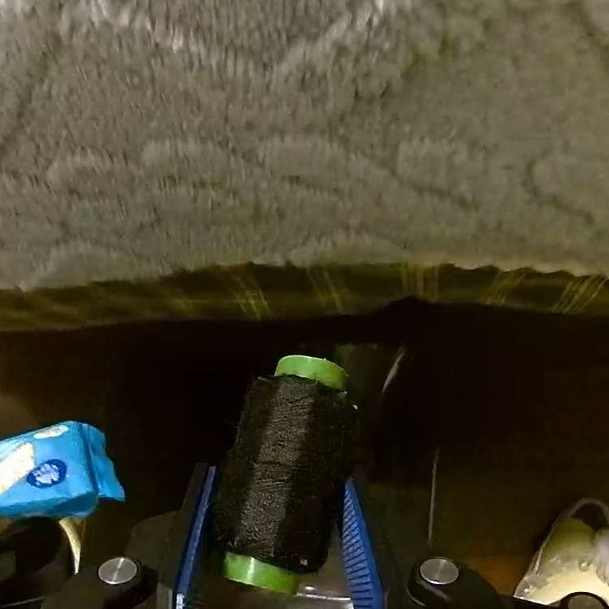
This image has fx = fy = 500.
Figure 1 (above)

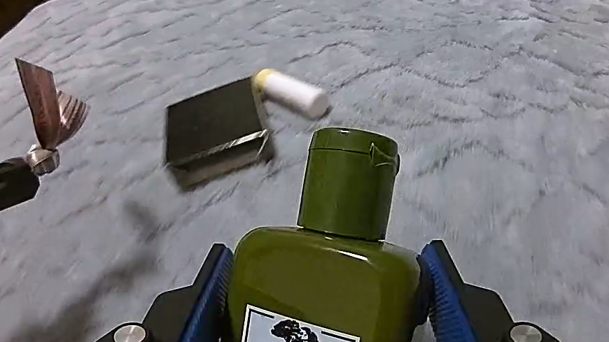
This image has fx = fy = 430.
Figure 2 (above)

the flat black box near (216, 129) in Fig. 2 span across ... 7 cm
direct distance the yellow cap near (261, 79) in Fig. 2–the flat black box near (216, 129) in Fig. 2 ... 6 cm
